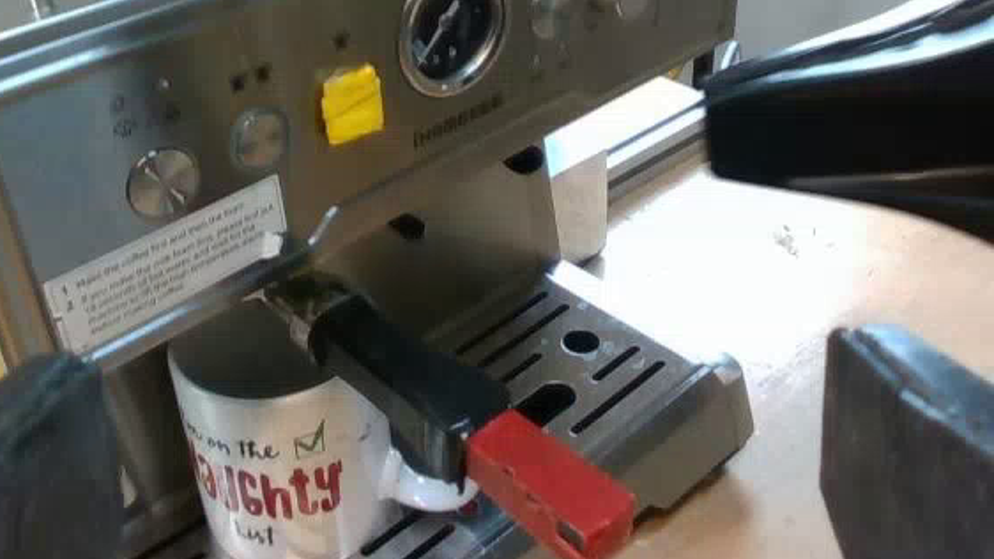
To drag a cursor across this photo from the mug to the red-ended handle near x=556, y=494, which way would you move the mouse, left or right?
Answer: right
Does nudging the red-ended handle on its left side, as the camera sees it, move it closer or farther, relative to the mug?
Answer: farther
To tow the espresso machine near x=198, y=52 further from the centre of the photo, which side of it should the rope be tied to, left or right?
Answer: left
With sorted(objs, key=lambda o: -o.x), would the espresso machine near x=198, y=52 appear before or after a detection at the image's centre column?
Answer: after
